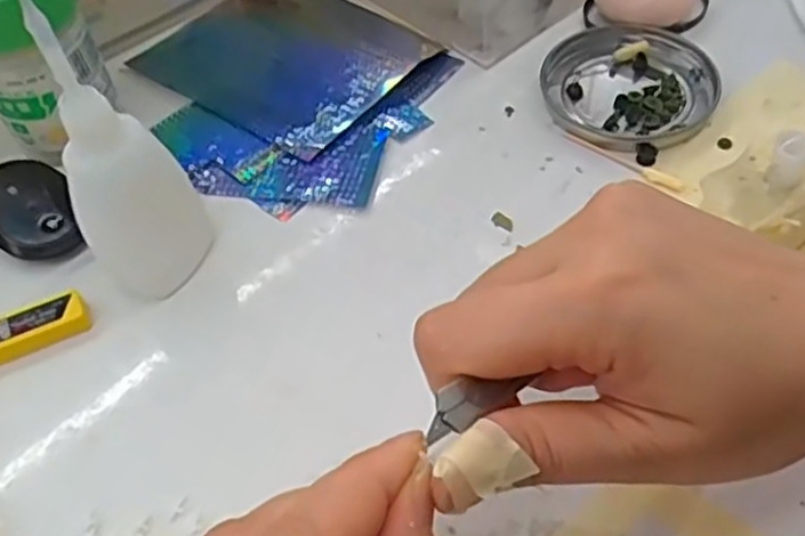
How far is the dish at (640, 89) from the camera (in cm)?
36.3
